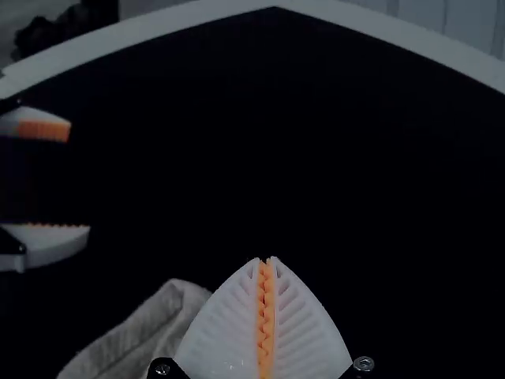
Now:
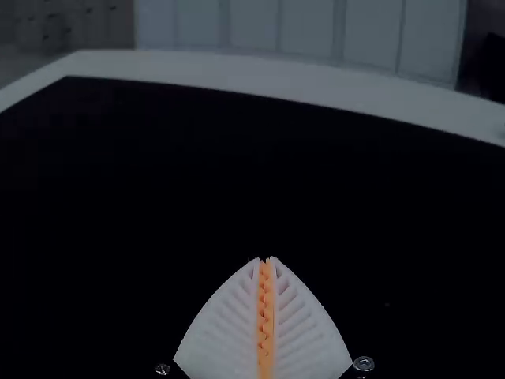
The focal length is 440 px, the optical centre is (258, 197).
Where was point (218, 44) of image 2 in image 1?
[393, 13]
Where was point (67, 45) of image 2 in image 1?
out of view
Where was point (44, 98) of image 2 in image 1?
[260, 20]
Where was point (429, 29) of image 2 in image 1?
out of view
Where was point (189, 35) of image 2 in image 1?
out of view
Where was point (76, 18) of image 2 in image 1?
out of view
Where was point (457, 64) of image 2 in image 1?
out of view
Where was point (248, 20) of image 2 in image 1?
out of view
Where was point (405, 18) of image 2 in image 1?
out of view
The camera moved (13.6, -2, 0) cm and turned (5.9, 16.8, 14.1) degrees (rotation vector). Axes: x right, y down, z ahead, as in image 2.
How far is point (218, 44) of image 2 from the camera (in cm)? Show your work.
Match in image 1: (393, 13)
Lens distortion: too large to triangulate
Depth ~ 359.6 cm
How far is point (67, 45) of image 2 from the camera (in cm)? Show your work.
Match in image 1: out of view, so can't triangulate
Depth ~ 425.2 cm
